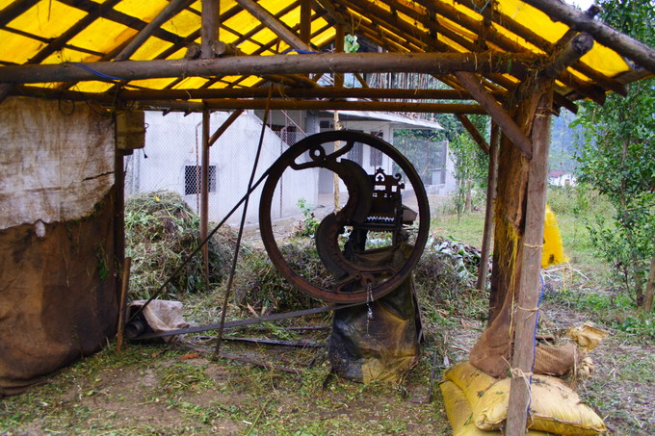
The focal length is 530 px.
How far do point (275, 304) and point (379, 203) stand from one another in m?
2.15

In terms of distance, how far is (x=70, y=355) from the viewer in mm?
4559

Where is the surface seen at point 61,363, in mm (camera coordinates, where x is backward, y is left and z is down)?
(-4465, 2251, 1230)

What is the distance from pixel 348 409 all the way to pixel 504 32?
2962mm

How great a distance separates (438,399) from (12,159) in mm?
3803

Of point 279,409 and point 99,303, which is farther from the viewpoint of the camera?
point 99,303

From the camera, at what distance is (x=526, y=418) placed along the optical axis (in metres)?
3.08

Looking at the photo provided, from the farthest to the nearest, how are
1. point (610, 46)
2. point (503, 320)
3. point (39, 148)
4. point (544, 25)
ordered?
point (39, 148) → point (503, 320) → point (544, 25) → point (610, 46)

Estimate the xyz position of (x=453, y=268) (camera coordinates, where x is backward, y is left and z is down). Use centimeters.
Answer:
(-700, -167, 66)

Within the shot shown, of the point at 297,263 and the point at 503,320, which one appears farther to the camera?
the point at 297,263

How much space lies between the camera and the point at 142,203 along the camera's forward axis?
299 inches

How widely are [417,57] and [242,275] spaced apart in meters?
4.36

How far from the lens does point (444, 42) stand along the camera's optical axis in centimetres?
404

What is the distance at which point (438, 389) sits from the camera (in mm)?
4434

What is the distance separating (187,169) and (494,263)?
25.0 ft

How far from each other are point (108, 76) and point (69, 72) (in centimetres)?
30

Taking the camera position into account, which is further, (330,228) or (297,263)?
(297,263)

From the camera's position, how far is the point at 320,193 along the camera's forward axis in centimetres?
1778

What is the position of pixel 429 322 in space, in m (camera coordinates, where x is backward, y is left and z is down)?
(-5.93, -1.14, 1.18)

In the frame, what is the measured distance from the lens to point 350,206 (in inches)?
189

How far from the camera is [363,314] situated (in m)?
4.64

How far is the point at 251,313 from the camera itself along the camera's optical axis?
621 centimetres

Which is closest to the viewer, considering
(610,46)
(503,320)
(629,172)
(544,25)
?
(610,46)
